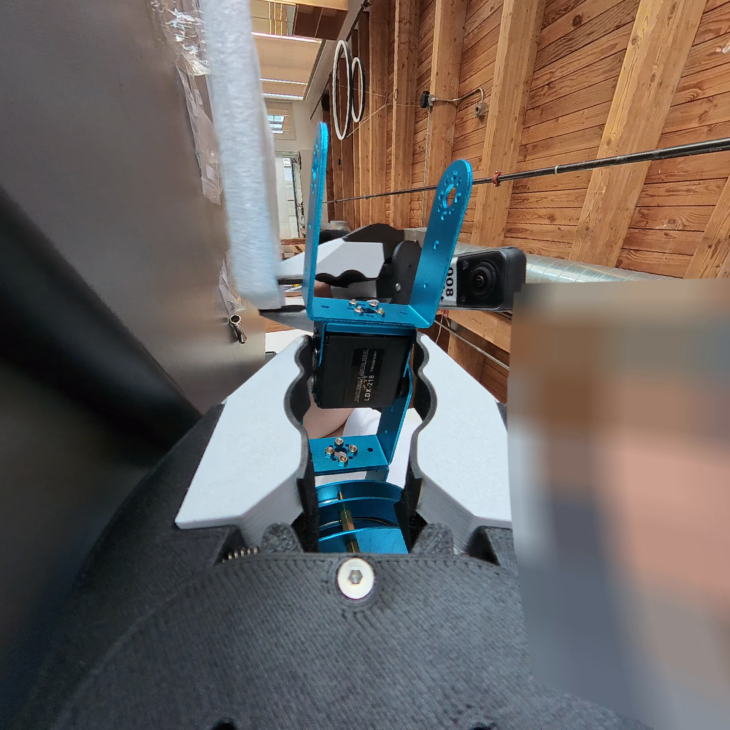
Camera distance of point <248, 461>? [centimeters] 7.5 centimeters
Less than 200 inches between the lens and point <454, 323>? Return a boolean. true
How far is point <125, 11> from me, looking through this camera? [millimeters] 138 millimeters
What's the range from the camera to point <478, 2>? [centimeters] 308.5 centimeters
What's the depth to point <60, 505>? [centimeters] 6.4 centimeters
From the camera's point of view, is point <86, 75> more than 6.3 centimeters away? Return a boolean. true
